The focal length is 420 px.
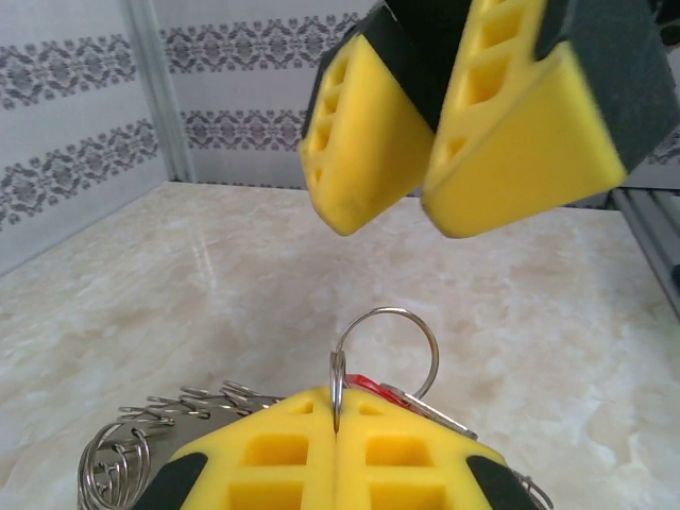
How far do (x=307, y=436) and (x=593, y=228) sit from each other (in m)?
0.53

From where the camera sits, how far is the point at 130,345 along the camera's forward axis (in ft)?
1.23

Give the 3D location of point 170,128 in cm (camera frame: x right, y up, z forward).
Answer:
(-29.8, 23.9, 76.3)

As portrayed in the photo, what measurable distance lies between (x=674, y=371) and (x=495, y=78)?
330 millimetres

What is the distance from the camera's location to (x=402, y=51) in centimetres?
14.3

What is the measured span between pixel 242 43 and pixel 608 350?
0.64 m

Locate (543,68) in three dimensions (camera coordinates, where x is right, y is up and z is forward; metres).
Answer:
(0.037, 0.034, 0.073)

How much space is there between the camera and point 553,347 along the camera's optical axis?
334 millimetres

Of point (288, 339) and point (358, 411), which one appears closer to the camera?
point (358, 411)

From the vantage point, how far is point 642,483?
0.24 meters

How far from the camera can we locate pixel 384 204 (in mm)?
142

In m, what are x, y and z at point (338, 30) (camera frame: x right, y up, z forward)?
(0.008, 0.330, 0.600)

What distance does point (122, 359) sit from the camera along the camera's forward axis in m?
0.36

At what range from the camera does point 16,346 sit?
385 millimetres

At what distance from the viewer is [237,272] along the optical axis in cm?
46.8

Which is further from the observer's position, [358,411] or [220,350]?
[220,350]

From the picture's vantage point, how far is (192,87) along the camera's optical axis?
72.5 centimetres

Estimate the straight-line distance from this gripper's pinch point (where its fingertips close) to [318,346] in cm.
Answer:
26.6

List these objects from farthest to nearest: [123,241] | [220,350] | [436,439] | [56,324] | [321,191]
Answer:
1. [123,241]
2. [56,324]
3. [220,350]
4. [321,191]
5. [436,439]

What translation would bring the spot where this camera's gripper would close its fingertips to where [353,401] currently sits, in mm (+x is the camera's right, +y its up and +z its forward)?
(3, 6, -10)

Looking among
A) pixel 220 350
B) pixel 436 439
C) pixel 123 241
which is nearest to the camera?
pixel 436 439

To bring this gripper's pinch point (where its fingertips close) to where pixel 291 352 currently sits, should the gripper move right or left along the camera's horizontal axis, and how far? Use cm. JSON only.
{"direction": "left", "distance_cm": 3.6}

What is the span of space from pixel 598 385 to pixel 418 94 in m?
0.27

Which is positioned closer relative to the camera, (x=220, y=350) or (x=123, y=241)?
(x=220, y=350)

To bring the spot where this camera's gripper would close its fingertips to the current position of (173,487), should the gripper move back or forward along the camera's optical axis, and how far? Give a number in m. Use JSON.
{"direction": "back", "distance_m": 0.037}

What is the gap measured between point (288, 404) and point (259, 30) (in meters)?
0.68

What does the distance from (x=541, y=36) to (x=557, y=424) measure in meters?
0.27
